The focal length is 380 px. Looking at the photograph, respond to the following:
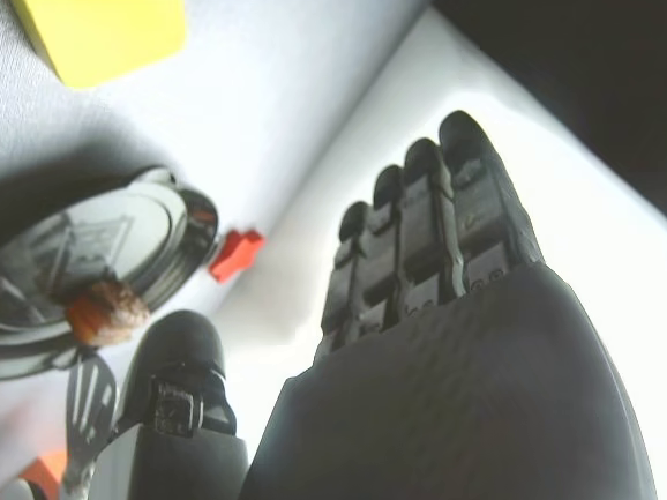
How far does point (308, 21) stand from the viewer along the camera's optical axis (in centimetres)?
22.7

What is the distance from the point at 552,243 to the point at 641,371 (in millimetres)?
170

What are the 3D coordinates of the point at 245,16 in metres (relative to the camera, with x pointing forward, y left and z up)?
(0.191, 0.042, 0.112)

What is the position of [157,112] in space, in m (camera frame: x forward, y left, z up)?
(0.192, 0.084, 0.066)

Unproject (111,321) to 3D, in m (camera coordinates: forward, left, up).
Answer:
(0.243, 0.137, -0.045)

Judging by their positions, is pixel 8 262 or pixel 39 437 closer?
pixel 8 262

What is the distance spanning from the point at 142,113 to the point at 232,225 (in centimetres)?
15.3

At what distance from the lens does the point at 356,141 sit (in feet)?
1.180

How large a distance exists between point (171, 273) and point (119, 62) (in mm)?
184

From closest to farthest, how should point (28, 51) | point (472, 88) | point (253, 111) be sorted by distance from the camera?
point (28, 51)
point (253, 111)
point (472, 88)

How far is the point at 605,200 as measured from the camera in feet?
1.095

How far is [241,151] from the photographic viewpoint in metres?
0.267

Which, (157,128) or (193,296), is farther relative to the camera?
(193,296)

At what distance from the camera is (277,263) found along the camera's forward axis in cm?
42.9

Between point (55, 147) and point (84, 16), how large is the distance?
66mm

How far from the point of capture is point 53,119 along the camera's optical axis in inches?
6.13

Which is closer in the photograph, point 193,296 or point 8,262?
point 8,262

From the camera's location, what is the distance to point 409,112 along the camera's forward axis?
13.34 inches

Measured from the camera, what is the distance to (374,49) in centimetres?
30.7

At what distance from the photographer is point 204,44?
0.185 m

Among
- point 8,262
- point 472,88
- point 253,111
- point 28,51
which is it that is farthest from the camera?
point 472,88

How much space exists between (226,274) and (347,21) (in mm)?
231
